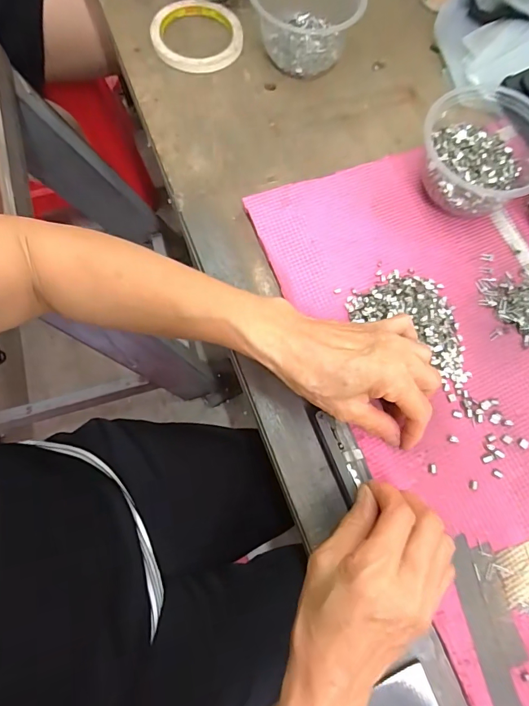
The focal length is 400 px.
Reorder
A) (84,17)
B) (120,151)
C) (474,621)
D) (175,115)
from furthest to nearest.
(120,151) → (84,17) → (175,115) → (474,621)

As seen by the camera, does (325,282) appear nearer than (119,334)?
Yes

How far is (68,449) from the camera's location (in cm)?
45.3

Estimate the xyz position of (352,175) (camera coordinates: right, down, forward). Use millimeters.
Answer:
(88, -176, 395)

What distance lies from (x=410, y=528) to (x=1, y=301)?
295 millimetres

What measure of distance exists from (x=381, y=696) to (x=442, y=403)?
21.4 cm

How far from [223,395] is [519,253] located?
78.4cm

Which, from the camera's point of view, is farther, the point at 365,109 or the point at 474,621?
the point at 365,109

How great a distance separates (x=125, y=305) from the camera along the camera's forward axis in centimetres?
29.7

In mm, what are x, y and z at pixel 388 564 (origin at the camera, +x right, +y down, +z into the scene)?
(69, 116, 216)

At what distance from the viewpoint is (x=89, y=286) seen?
288 millimetres

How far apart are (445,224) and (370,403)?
21.1 centimetres

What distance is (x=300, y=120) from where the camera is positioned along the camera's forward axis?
1.402ft

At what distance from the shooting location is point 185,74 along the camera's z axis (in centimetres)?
44.6

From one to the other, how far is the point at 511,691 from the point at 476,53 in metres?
0.60

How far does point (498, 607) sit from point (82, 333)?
65.2cm

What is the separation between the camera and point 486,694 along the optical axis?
266 mm

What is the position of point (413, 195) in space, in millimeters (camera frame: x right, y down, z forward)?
(146, -154, 385)

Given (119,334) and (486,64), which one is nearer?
(486,64)

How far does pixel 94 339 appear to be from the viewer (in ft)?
2.32

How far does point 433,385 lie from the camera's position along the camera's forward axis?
0.29 m

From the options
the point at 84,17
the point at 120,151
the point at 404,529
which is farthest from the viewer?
the point at 120,151

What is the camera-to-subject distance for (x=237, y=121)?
42.8cm
